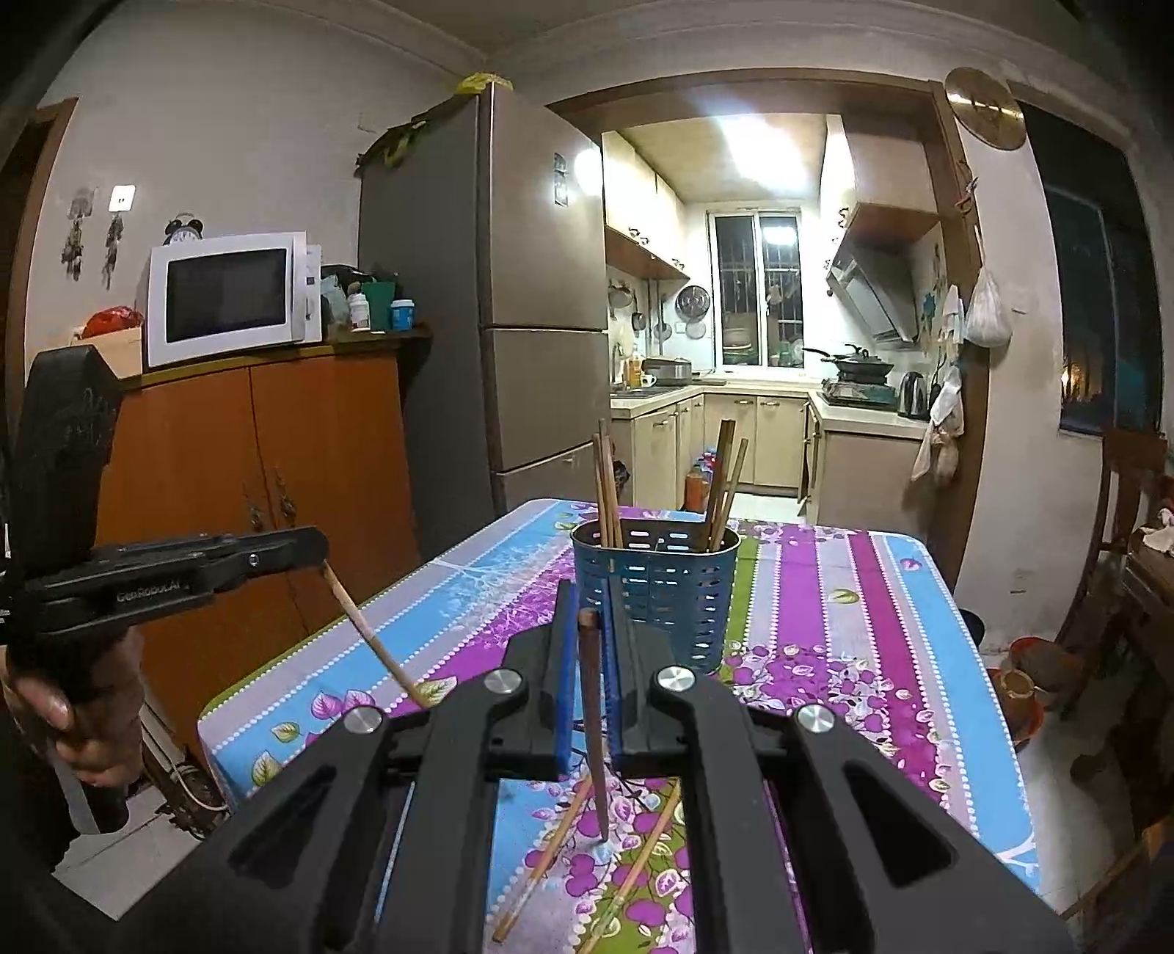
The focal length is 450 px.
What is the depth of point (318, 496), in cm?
87.9
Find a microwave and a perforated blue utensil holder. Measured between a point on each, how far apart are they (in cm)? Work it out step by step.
Microwave: pixel (234, 293), depth ≈ 61.3 cm
Perforated blue utensil holder: pixel (679, 588), depth ≈ 38.0 cm
Gap in the image plane ≈ 90.1 cm
Depth gap = 61.3 - 38.0 = 23.3 cm
Straight-line distance = sqrt(gap in the image plane^2 + depth gap^2) = sqrt(90.1^2 + 23.3^2) = 93.1 cm
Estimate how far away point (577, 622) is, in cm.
10.5
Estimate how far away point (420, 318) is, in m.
1.107
